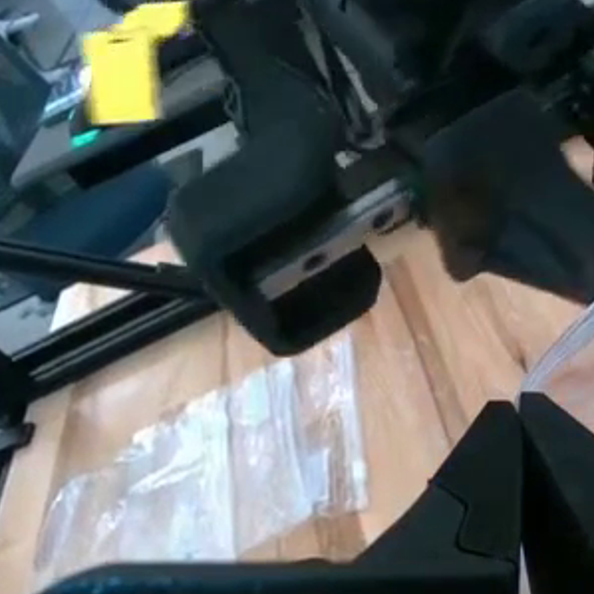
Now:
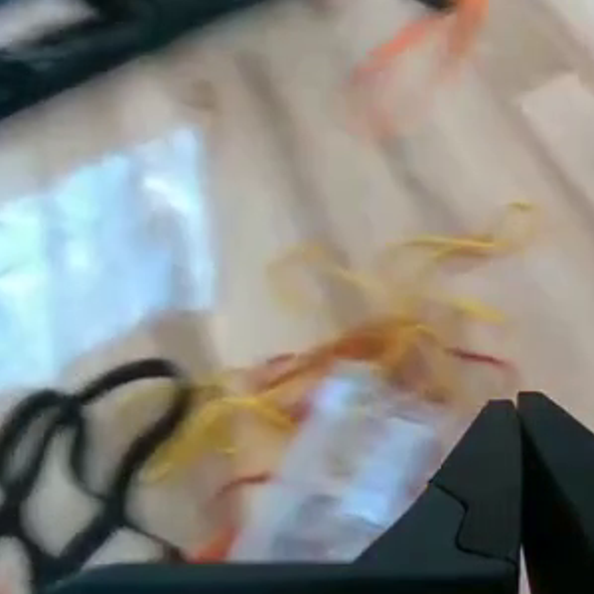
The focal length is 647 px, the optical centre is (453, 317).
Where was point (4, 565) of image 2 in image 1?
out of view
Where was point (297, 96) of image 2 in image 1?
[435, 307]
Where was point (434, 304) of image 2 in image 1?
hidden
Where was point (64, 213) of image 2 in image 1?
[243, 409]
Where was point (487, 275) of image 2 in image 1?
out of view
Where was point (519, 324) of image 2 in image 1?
out of view
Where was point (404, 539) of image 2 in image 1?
on the gripper
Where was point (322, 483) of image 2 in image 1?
out of view
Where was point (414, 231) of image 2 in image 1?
hidden
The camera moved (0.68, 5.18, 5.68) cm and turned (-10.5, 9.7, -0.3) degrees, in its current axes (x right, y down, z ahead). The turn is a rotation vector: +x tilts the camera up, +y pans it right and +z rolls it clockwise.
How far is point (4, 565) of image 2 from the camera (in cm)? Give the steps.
Match in image 1: out of view, so can't triangulate
Estimated depth ≈ 30.6 cm
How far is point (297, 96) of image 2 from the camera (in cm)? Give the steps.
Match in image 1: (435, 307)
Lens distortion: small
Corrected for the turn = (435, 307) rotated by (10.5, -9.7, 0.3) degrees = (322, 185)
Parallax in y = 185 - 96 = 89 px
Pixels from centre = 185 - 317 = -132 px
Depth = (focal length · move down - pixels from centre · move ahead) / parallax = (647 · 5.18 - (-132) · 5.68) / 89 = (3351.46 - (-749.76)) / 89 = 4101.22 / 89 = 46.1 cm
